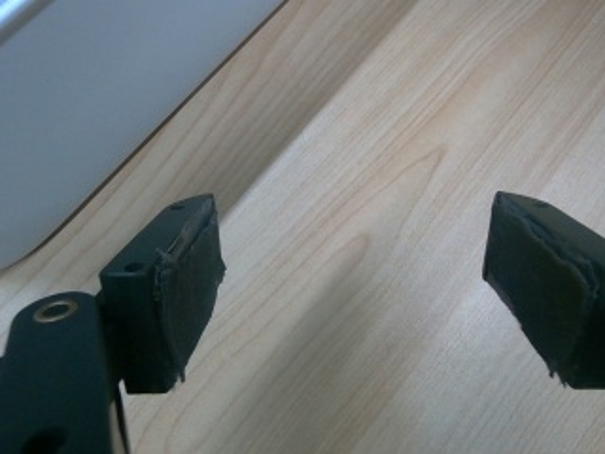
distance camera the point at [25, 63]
3.9 inches
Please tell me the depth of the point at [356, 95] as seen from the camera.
6.8 inches
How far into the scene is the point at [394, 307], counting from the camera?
6.0 inches
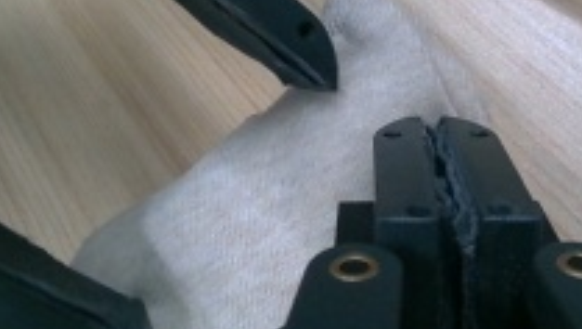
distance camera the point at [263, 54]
4.5 inches
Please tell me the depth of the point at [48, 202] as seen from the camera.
7.1 inches
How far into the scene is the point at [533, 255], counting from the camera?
2.5 inches
